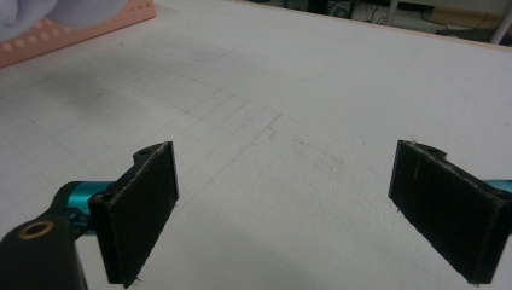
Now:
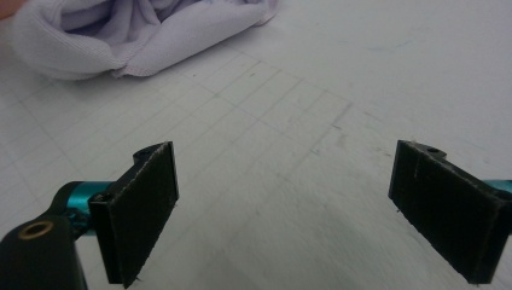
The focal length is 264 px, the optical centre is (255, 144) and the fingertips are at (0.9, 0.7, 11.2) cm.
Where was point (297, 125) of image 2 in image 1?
[243, 128]
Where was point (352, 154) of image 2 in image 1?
[278, 143]
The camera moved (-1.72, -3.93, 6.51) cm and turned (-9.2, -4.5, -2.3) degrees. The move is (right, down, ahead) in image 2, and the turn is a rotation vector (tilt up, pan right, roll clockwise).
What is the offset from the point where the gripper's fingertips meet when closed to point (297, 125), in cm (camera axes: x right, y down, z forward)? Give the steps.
In image 1: (243, 128)
Lens distortion: small
Corrected for the turn = (243, 128) rotated by (9.2, 4.5, 2.3) degrees = (265, 85)
Disparity in y = 85 - 125 = -40 px
Pixels from centre = 85 - 144 = -59 px
Depth = (focal length × move down - pixels from centre × move ahead) / disparity = (264 × (-3.93) - (-59) × 6.51) / (-40) = (-1037.52 - (-384.09)) / (-40) = -653.43 / (-40) = 16.3 cm
Right of the camera = (x - centre x) × depth / focal length = (297 - 255) × 16.3 / 264 = 2.6 cm
Down from the camera = (y - centre y) × depth / focal length = (125 - 144) × 16.3 / 264 = -1.2 cm
From the fingertips = (right, down, depth) - fingertips = (2.6, -1.2, 16.3) - (0.9, 0.7, 11.2) = (1.7, -1.9, 5.1) cm
Between the fingers? no
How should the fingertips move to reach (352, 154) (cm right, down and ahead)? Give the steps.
In image 1: (278, 143)
Lens distortion: small
Corrected for the turn = (278, 143) rotated by (9.2, 4.5, 2.3) degrees = (300, 101)
Disparity in y = 101 - 154 = -53 px
Pixels from centre = 101 - 144 = -43 px
Depth = (focal length × move down - pixels from centre × move ahead) / disparity = (264 × (-3.93) - (-43) × 6.51) / (-53) = (-1037.52 - (-279.93)) / (-53) = -757.59 / (-53) = 14.3 cm
Right of the camera = (x - centre x) × depth / focal length = (352 - 255) × 14.3 / 264 = 5.3 cm
Down from the camera = (y - centre y) × depth / focal length = (154 - 144) × 14.3 / 264 = 0.5 cm
From the fingertips = (right, down, depth) - fingertips = (5.3, 0.5, 14.3) - (0.9, 0.7, 11.2) = (4.4, -0.2, 3.1) cm
Between the fingers? no
